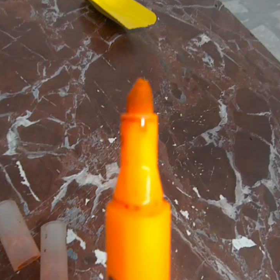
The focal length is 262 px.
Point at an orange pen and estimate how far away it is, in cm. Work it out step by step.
Position in the image: (138, 246)
Edge pixels: (106, 233), (170, 233)
Apparent size = 170 − 106 = 64 px
True size ≈ 1.4 cm
Distance from the camera = focal length × true size / apparent size = 262 × 1.4 / 64 = 5.7 cm
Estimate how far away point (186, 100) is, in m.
0.312
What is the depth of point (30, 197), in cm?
17.7
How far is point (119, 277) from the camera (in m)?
0.056
